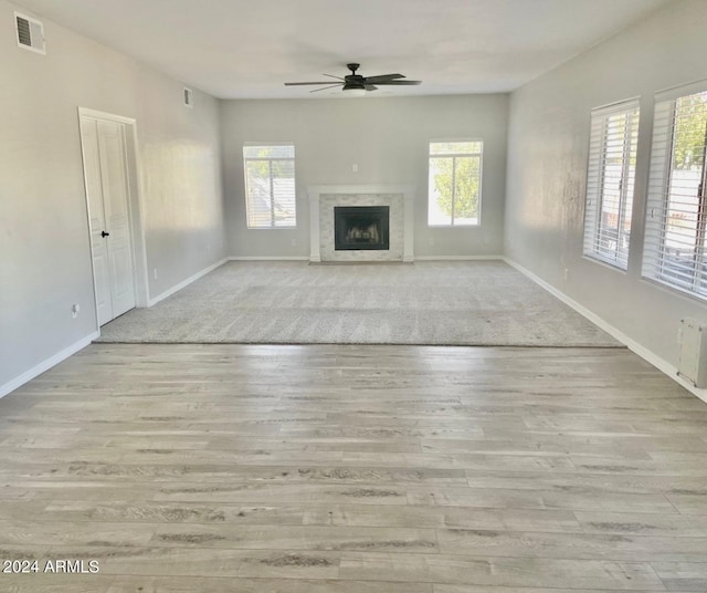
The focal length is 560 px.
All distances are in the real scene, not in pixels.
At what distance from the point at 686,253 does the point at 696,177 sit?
0.54m

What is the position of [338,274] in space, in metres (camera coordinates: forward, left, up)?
(8.41, 0.22, 0.32)

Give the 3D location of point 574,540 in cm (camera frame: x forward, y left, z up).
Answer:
(229, -91, -100)

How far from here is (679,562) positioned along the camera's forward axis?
7.06 ft

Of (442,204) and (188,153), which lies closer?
(188,153)

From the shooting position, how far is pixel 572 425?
3361mm

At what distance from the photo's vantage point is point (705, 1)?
3.71 meters

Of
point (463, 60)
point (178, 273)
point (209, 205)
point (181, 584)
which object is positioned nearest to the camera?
point (181, 584)

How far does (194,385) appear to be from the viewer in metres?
4.05

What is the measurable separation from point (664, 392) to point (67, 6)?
201 inches

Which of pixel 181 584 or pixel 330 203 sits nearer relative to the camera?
pixel 181 584

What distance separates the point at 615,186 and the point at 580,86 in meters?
1.42

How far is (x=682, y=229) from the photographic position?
4074 millimetres

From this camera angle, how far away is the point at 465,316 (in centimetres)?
585

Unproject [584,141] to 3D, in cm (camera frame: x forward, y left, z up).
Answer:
(592, -246, 165)

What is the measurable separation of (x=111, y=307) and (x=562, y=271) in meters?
5.11

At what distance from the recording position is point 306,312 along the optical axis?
6082 mm

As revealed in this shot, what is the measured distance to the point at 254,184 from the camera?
383 inches

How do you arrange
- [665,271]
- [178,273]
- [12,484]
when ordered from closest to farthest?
[12,484] → [665,271] → [178,273]

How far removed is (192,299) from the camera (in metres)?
6.82

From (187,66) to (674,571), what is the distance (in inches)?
257

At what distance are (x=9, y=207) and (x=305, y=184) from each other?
5.99 metres

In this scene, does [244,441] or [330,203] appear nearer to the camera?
[244,441]
